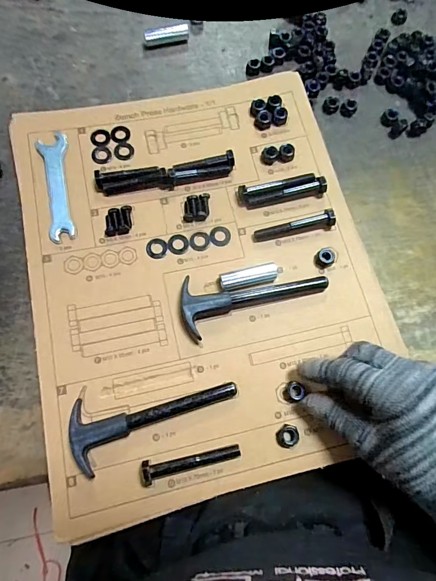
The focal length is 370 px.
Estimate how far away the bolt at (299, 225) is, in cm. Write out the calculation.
Edges: (253, 241), (335, 217)
True size across the view ≈ 8.0 cm
Size in the image = √((335 − 253)² + (241 − 217)²) = 85 px
Distance from the camera = focal length × true size / size in the image = 370 × 8.0 / 85 = 34.8 cm
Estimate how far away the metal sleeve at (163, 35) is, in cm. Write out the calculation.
Edges: (144, 40), (189, 32)
True size across the view ≈ 5.2 cm
Size in the image = √((189 − 144)² + (40 − 32)²) = 46 px
Distance from the camera = focal length × true size / size in the image = 370 × 5.2 / 46 = 41.8 cm
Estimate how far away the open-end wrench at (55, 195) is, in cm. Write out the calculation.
Edges: (56, 133), (72, 239)
True size across the view ≈ 10.2 cm
Size in the image = √((72 − 56)² + (239 − 133)²) = 107 px
Distance from the camera = focal length × true size / size in the image = 370 × 10.2 / 107 = 35.3 cm
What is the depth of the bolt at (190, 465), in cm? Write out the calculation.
Edges: (140, 476), (238, 444)
True size across the view ≈ 7.8 cm
Size in the image = √((238 − 140)² + (476 − 444)²) = 103 px
Distance from the camera = focal length × true size / size in the image = 370 × 7.8 / 103 = 28.0 cm
